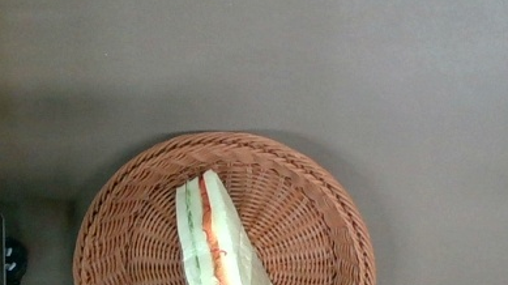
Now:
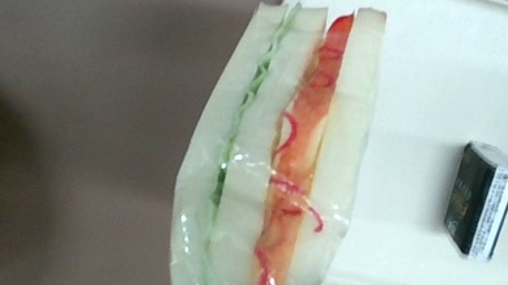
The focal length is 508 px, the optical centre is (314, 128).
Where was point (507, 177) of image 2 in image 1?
out of view
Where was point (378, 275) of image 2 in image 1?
out of view
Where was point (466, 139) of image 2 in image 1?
out of view
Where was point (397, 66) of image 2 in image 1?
out of view
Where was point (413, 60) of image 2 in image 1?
out of view
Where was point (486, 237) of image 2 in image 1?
out of view
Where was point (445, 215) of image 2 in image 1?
out of view
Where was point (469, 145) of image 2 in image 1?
out of view
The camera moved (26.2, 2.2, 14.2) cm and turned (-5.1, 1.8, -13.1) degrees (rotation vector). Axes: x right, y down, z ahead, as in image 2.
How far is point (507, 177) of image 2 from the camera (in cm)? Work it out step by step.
Match in image 1: out of view, so can't triangulate
Depth by eye ~ 34.9 cm
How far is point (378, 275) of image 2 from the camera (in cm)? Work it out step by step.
Match in image 1: out of view, so can't triangulate
Depth by eye ~ 43.5 cm
